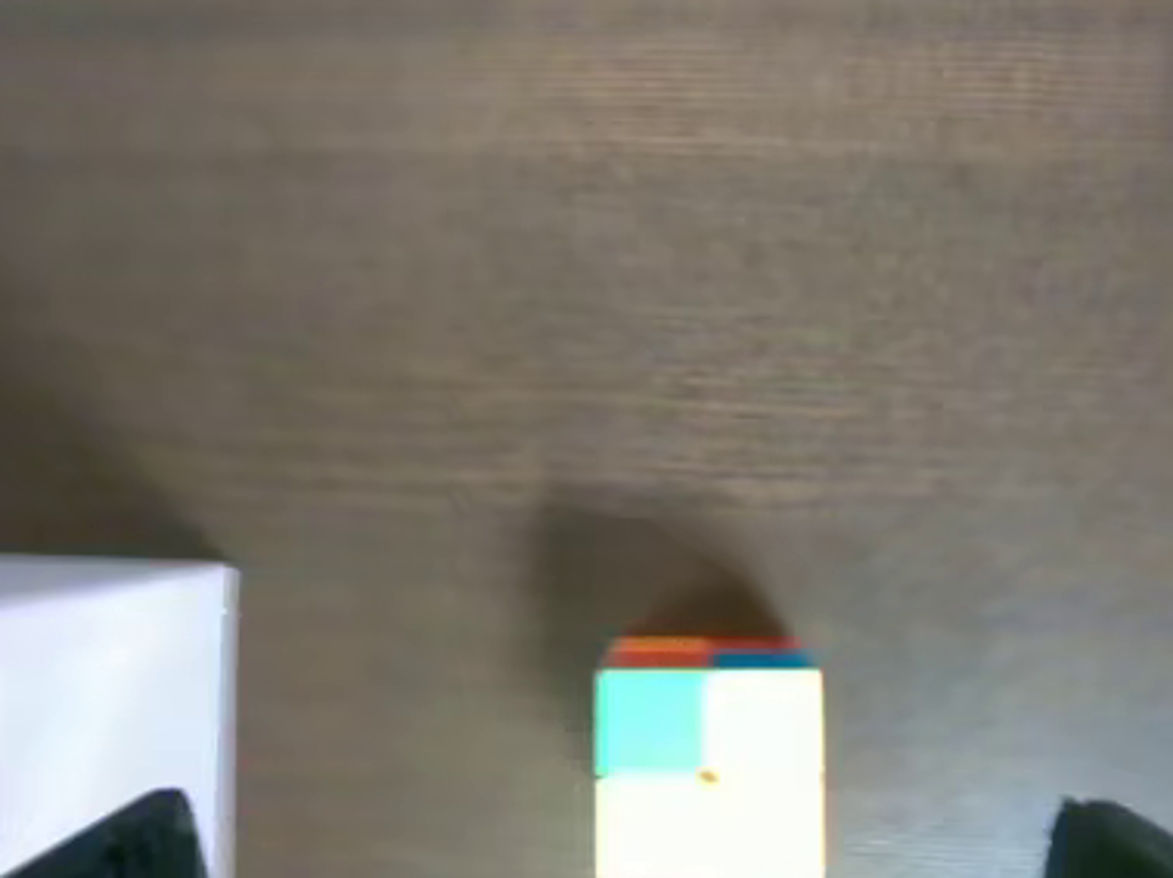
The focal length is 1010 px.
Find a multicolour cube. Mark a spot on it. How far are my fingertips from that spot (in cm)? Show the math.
Where the fingertips would meet: at (634, 846), depth ≈ 9.5 cm
Multicolour cube: at (712, 702), depth ≈ 22.9 cm
Ahead = object depth − fingertip depth = 22.9 − 9.5 = 13.4 cm
Right of the fingertips ≈ 1.7 cm
Down from the fingertips ≈ 1.7 cm
Total distance = √(ahead² + right² + down²) = √(13.4² + 1.7² + 1.7²) = 13.6 cm
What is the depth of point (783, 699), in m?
0.229
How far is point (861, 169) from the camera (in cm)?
28.2
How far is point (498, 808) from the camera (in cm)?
28.4
